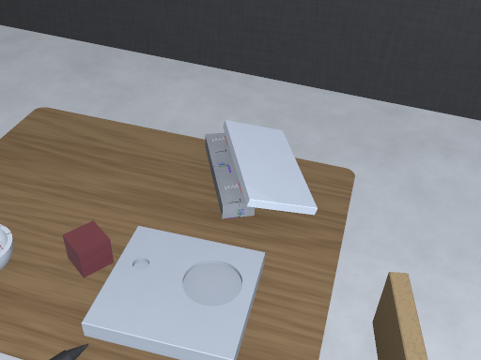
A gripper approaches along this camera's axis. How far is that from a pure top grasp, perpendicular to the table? Approx. 51 degrees.
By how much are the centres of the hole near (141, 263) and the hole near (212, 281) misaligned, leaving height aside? Approx. 6.2 centimetres.
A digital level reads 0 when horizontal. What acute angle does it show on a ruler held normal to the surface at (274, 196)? Approx. 74 degrees.
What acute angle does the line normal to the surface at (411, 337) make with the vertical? Approx. 0 degrees.
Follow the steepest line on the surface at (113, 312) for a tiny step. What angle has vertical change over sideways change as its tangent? Approx. 0 degrees.
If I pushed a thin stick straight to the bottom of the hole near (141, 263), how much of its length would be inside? Approx. 0.5 centimetres.
